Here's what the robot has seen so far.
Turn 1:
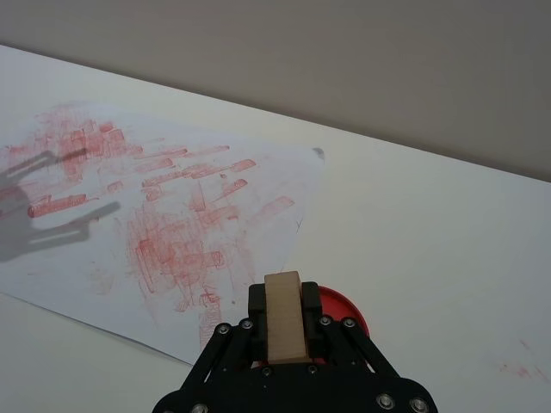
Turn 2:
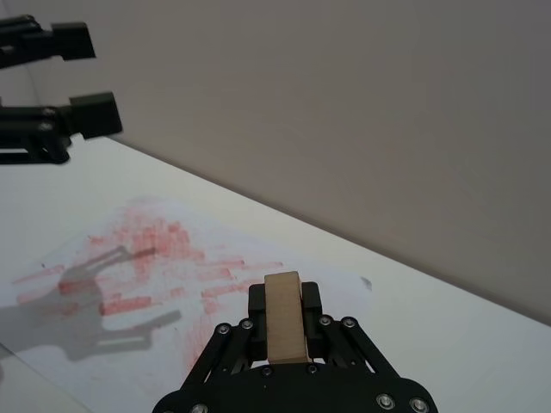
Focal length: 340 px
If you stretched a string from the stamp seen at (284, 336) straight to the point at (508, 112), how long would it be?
I get 8.8 inches.

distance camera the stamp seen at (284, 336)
Roughly 5.8 inches.

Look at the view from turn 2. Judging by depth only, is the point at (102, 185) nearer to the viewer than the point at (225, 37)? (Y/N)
N

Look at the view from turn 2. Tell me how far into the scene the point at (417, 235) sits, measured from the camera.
That's 13.0 inches.

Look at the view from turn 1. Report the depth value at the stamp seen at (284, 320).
I'd say 6.1 inches.

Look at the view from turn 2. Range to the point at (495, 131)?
Estimated at 9.8 inches.

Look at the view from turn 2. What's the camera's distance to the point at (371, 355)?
Around 5.0 inches.

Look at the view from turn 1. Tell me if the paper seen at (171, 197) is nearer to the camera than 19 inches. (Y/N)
Y

